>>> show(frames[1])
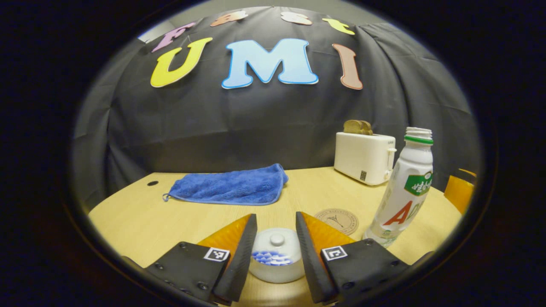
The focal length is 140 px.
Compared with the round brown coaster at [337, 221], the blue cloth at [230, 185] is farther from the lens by 14.7 cm.
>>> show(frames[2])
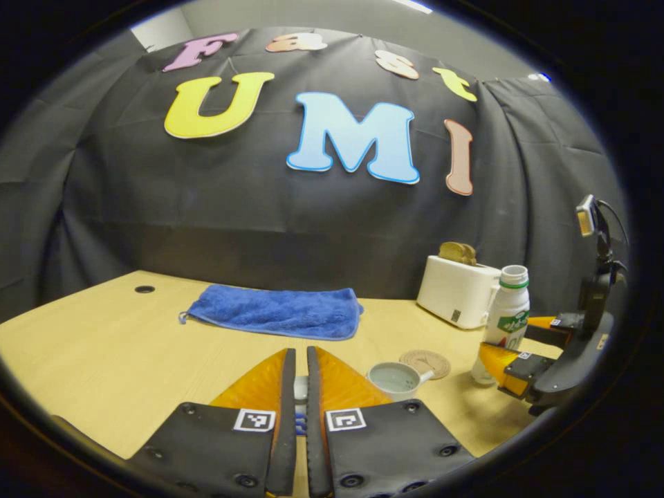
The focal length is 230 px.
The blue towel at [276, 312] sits 41.9 cm from the camera.
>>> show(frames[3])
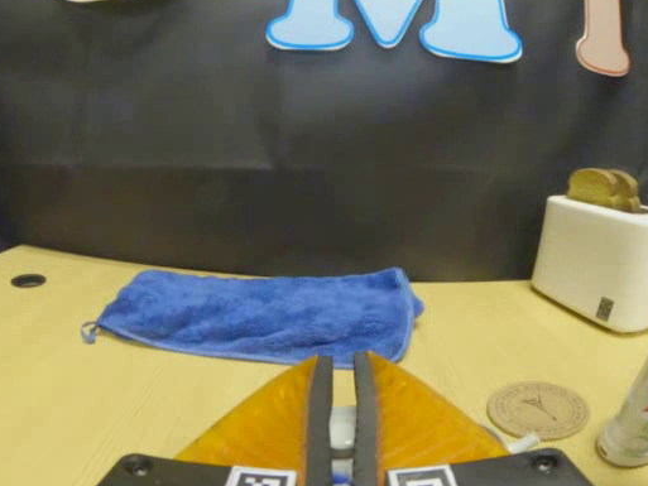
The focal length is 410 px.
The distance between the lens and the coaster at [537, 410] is 30.2 cm.
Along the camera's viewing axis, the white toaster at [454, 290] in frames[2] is 50.4 cm out.
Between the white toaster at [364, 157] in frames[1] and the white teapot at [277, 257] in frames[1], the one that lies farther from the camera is the white toaster.
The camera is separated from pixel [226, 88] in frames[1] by 47.4 cm.
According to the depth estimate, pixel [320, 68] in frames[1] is 46.2 cm from the camera.
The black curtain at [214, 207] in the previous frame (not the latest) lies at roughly 55.1 cm from the camera.
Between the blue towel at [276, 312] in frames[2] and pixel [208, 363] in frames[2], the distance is 19.2 cm.
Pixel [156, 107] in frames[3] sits 55.0 cm from the camera.
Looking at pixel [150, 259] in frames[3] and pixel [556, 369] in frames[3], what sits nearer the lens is pixel [556, 369] in frames[3].
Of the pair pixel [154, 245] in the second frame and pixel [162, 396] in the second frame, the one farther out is pixel [154, 245] in the second frame.
